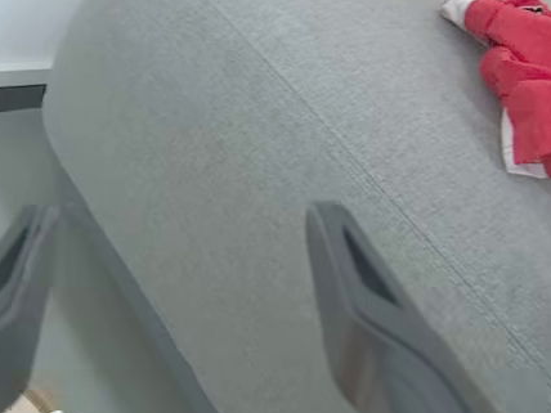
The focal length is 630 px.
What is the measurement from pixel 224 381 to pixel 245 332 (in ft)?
0.165

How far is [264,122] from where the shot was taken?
16.84 inches

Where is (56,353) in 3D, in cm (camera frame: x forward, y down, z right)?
(56.1, 13.8, -20.3)

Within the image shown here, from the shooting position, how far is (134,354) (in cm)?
60.7

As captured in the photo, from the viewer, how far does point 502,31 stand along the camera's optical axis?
49.2cm

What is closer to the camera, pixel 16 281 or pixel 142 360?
pixel 16 281

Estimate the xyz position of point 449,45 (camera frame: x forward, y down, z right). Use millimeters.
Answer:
(519, -128, 138)

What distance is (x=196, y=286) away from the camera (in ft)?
1.541

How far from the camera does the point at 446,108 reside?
453mm

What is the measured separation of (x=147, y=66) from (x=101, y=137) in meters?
0.083

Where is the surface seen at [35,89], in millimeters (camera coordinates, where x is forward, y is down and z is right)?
(718, -142, -287)

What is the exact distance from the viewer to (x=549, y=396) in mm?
359

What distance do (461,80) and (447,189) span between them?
0.122 meters

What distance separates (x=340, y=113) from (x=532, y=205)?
132mm

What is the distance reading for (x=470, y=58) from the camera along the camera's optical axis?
20.34 inches

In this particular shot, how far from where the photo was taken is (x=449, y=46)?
515mm

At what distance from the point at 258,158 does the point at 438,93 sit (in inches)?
5.48

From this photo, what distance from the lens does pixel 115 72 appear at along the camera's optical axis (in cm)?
49.5

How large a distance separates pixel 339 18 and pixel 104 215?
0.251 meters
